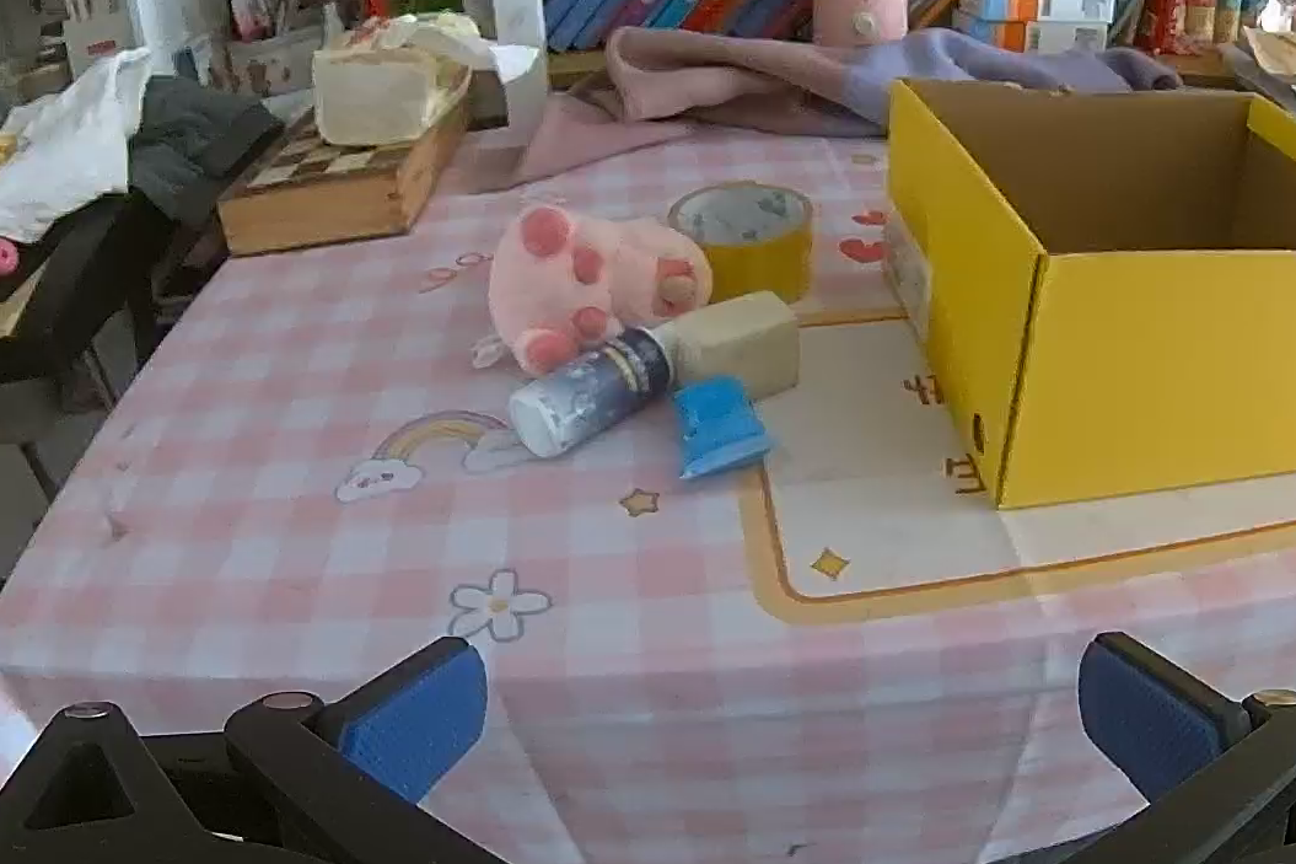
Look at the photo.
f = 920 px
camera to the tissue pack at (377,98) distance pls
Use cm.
57.0 cm
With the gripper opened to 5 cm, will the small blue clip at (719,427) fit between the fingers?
Yes
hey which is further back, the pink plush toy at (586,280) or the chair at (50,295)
The chair
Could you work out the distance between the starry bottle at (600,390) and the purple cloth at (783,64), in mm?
398 mm
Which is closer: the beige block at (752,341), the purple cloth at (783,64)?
The beige block
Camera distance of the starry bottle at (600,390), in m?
0.395 m
